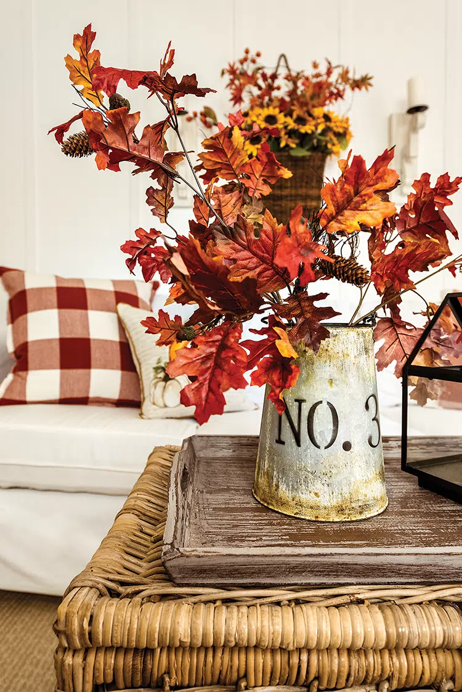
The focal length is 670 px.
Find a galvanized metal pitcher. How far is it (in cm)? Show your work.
Location: (326, 436)
Edge pixels: (310, 517), (347, 326)
Span in pixels = sqrt((347 - 310)^2 + (517 - 326)^2) = 195 px
Real span: about 24.8 cm
Depth = focal length * real span / span in pixels = 670 * 24.8 / 195 = 85.2 cm
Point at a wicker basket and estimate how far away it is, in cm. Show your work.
Location: (297, 185)
Edge pixels: (277, 219), (318, 151)
Span in pixels = sqrt((318 - 277)^2 + (219 - 151)^2) = 79 px
Real span: about 22.3 cm
Depth = focal length * real span / span in pixels = 670 * 22.3 / 79 = 189.1 cm
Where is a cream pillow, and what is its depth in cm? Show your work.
Location: (157, 375)
Edge pixels: (117, 305), (225, 411)
Span in pixels = sqrt((225 - 117)^2 + (411 - 305)^2) = 151 px
Real span: about 34.9 cm
Depth = focal length * real span / span in pixels = 670 * 34.9 / 151 = 154.9 cm
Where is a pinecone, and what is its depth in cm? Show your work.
Location: (345, 270)
Edge pixels: (319, 262), (369, 278)
Span in pixels = sqrt((369 - 319)^2 + (278 - 262)^2) = 52 px
Real span: about 6.5 cm
Depth = focal length * real span / span in pixels = 670 * 6.5 / 52 = 83.8 cm
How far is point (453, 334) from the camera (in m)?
0.915
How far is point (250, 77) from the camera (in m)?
1.929
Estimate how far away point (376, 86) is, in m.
2.101
